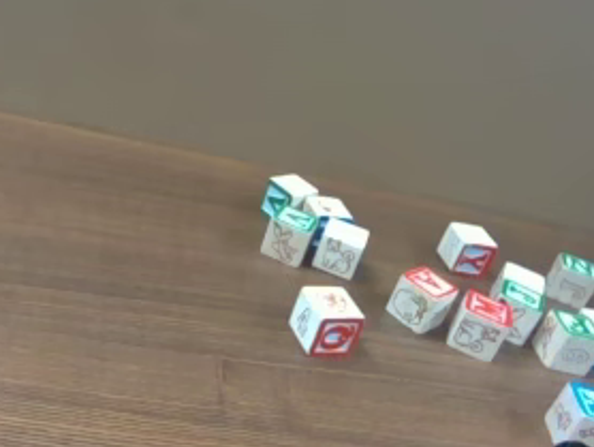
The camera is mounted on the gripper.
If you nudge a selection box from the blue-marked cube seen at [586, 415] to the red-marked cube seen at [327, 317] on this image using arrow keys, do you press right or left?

Left

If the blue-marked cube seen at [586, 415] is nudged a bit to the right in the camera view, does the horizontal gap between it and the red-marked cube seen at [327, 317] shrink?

No

